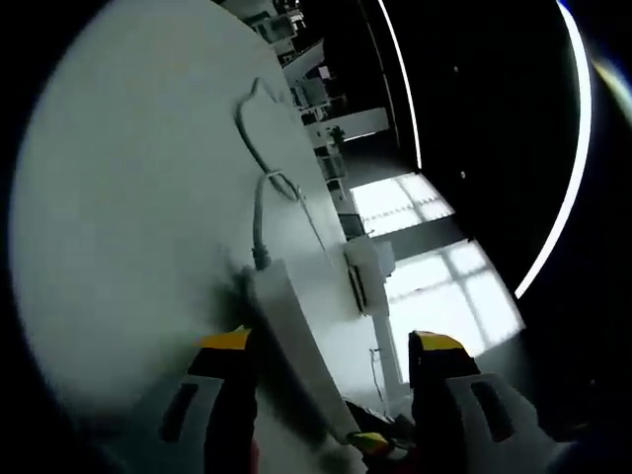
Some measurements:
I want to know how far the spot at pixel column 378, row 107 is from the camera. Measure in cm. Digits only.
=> 467.1
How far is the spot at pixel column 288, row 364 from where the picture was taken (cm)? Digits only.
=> 12.0
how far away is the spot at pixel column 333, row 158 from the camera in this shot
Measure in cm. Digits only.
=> 300.1
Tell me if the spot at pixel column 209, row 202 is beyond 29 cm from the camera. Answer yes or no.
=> No
